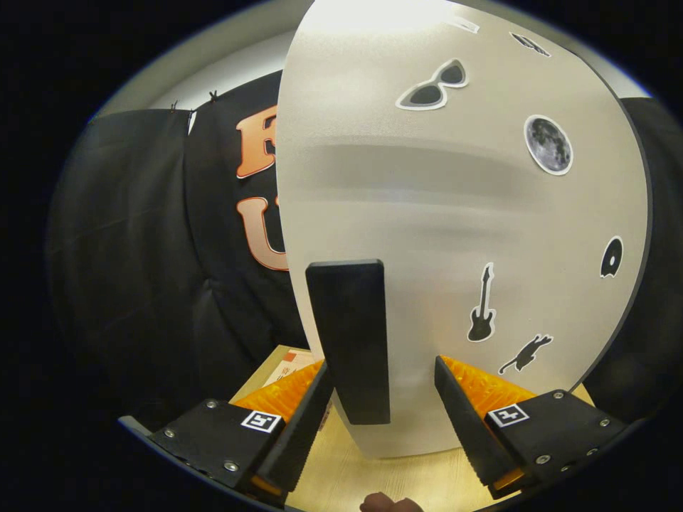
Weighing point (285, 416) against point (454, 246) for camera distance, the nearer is point (285, 416).
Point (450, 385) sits 9.8 centimetres from the camera.
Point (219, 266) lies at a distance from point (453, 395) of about 86.4 centimetres.
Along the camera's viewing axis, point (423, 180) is 11.0 centimetres out.
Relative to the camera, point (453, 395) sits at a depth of 9.1 centimetres.
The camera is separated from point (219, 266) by 78.4 centimetres.
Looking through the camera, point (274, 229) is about 67.1 centimetres away.
